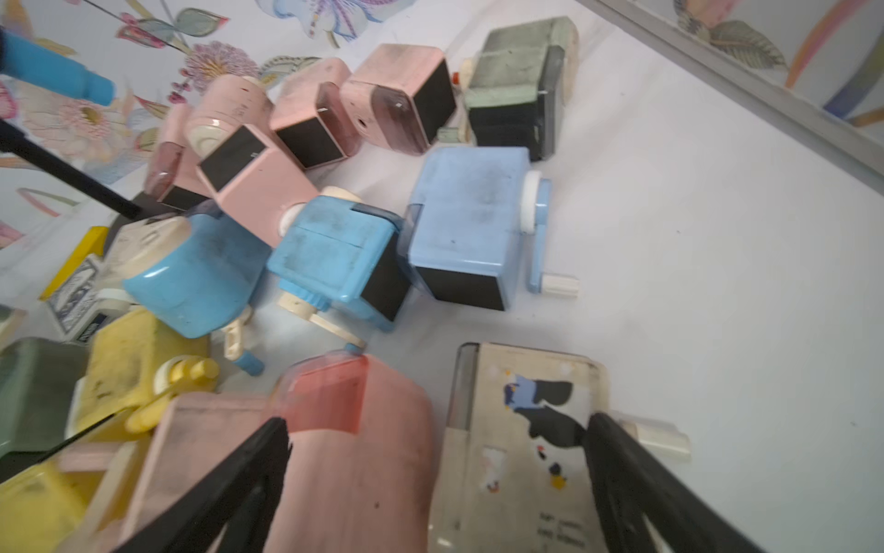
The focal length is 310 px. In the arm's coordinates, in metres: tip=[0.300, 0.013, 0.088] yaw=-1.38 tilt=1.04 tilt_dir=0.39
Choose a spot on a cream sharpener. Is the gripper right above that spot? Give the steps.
Cream sharpener: pixel (521, 430)
Going straight down, the gripper lands at: (460, 447)
Gap right in the picture ≈ 0.024 m
Gap up in the picture ≈ 0.004 m
Picture right, in the arm's axes = (cos(yaw), sin(yaw)) = (cos(-1.38), sin(-1.38)) = (0.190, -0.982)
Picture up, in the arm's axes = (-sin(yaw), cos(yaw)) = (0.982, 0.190)
Move = gap right × picture right + gap up × picture up = 0.024 × (0.190, -0.982) + 0.004 × (0.982, 0.190) = (0.008, -0.023) m
Target = tip + move = (0.300, 0.013) + (0.008, -0.023) = (0.308, -0.010) m
Distance to move = √(0.008² + (-0.023)²) = 0.024 m
Lined up (within 0.02 m)? 0.024 ≥ 0.02, so no
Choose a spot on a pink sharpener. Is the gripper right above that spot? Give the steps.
Pink sharpener: pixel (355, 454)
Going straight down, the gripper lands at: (460, 447)
Gap right in the picture ≈ -0.033 m
Gap up in the picture ≈ -0.003 m
Picture right, in the arm's axes = (cos(yaw), sin(yaw)) = (cos(-1.38), sin(-1.38)) = (0.190, -0.982)
Picture up, in the arm's axes = (-sin(yaw), cos(yaw)) = (0.982, 0.190)
Move = gap right × picture right + gap up × picture up = -0.033 × (0.190, -0.982) + (-0.003) × (0.982, 0.190) = (-0.009, 0.032) m
Target = tip + move = (0.300, 0.013) + (-0.009, 0.032) = (0.291, 0.045) m
Distance to move = √((-0.009)² + 0.032²) = 0.033 m
Lined up (within 0.02 m)? 0.033 ≥ 0.02, so no
